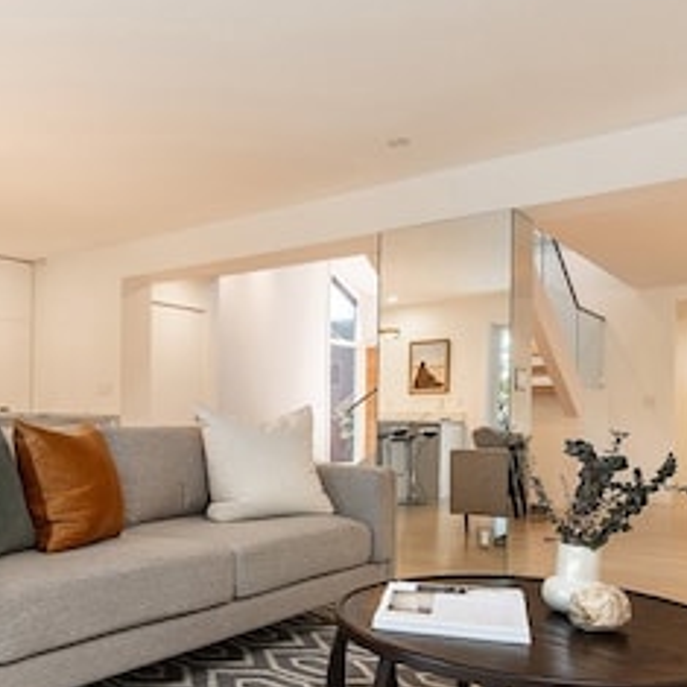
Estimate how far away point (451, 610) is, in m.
1.77
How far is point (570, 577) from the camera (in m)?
1.84
